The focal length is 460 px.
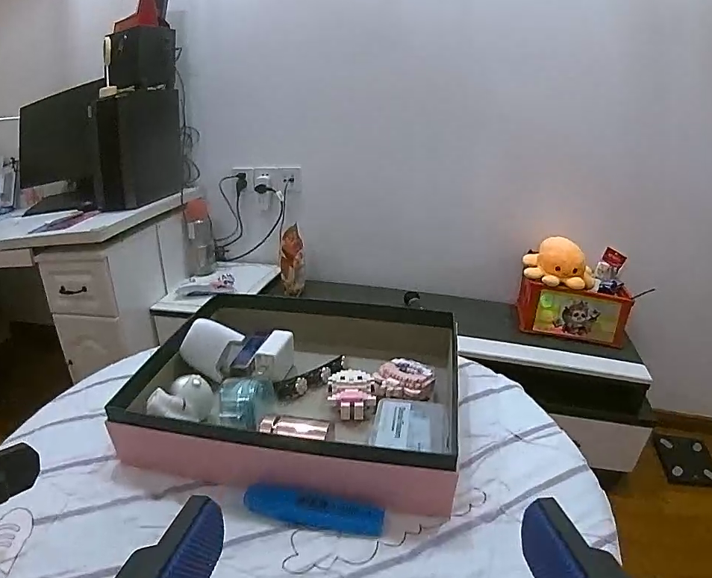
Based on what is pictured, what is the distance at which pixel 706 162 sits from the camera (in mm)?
1135

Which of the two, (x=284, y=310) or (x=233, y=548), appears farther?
(x=284, y=310)

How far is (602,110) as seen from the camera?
1185 mm

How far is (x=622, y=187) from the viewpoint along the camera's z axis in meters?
1.25

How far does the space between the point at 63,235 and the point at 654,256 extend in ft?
5.88

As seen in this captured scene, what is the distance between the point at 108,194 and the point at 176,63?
1.765ft

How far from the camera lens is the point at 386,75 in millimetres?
1303

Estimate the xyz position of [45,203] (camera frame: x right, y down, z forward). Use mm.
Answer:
(-1213, -406, 1511)

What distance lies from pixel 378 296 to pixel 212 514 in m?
1.36

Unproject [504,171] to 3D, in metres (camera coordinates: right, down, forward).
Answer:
(0.445, -0.375, 1.332)

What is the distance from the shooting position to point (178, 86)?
141.8 centimetres

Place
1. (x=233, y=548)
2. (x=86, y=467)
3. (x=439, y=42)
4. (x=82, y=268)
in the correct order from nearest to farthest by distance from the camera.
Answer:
(x=233, y=548), (x=86, y=467), (x=82, y=268), (x=439, y=42)

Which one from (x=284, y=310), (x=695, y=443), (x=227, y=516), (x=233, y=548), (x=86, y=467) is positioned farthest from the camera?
(x=695, y=443)

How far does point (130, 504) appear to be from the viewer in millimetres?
295

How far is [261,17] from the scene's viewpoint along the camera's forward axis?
51.13 inches

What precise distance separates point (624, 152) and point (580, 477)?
1.24m

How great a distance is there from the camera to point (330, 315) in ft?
1.69

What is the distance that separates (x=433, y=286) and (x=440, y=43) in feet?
2.60

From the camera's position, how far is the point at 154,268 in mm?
1333

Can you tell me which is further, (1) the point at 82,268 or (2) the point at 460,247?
(2) the point at 460,247

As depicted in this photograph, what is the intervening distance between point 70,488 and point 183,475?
10.5cm

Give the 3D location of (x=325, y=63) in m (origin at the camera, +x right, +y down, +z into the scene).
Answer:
(-0.096, -0.718, 1.323)

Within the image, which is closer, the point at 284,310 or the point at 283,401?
the point at 283,401
